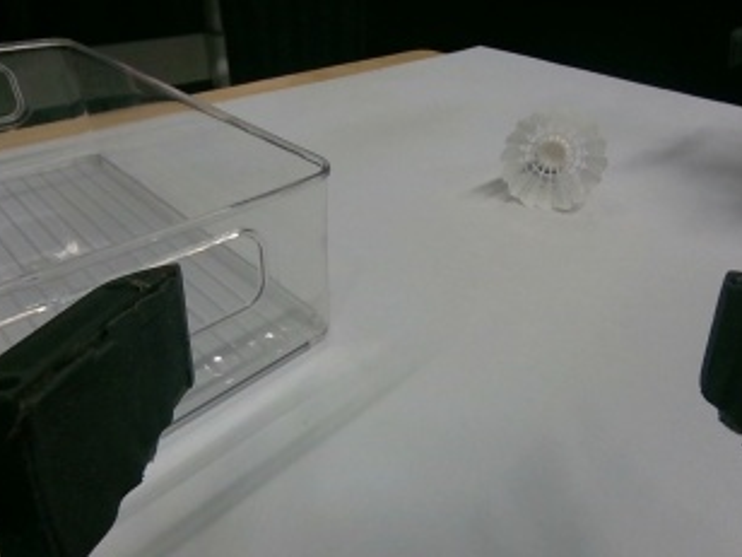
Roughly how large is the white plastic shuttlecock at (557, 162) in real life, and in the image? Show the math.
Physical size: about 6.3 cm
Edges: (504, 162), (605, 162)
Apparent size = 605 - 504 = 101 px
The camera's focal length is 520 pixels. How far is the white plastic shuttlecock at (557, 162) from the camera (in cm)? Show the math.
Distance = focal length * physical size / apparent size = 520 * 6.3 / 101 = 32.4 cm
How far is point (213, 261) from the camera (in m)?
0.264
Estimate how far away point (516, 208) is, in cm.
33.7
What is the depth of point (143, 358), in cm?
7.7
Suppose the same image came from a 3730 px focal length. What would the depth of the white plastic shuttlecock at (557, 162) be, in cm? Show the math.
Distance = focal length * physical size / apparent size = 3730 * 6.3 / 101 = 232.7 cm
